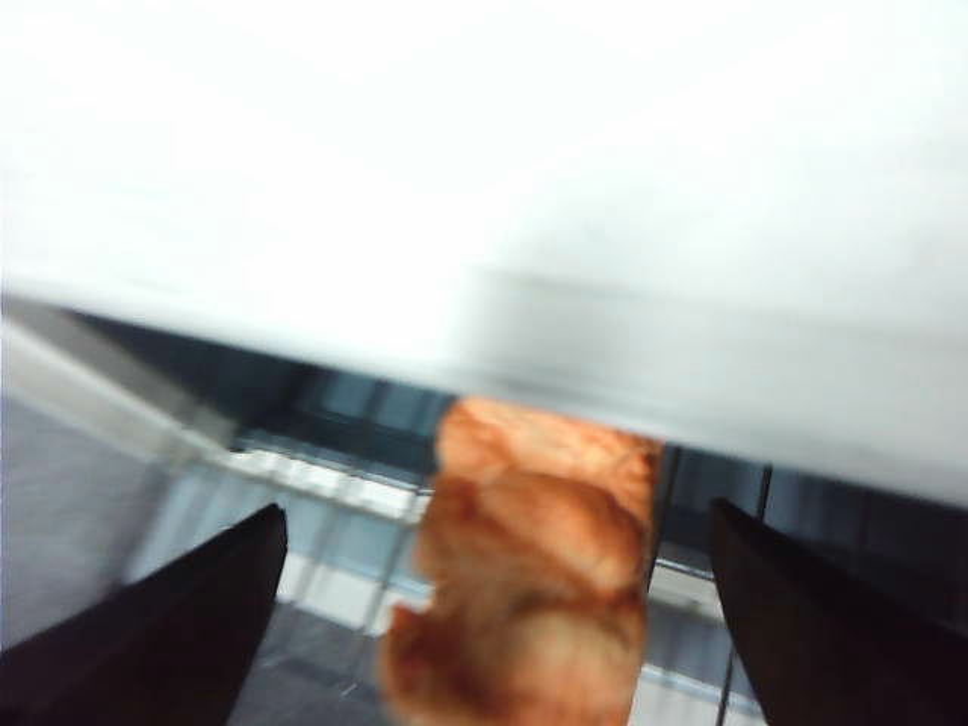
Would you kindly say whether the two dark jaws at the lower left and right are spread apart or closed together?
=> Spread apart
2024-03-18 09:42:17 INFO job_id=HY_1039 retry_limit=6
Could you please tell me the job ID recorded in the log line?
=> The job ID in the log line is HY_1039.
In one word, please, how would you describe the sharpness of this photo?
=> Blurry
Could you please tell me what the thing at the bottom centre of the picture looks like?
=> A lumpy, orange-brown, bread-like item
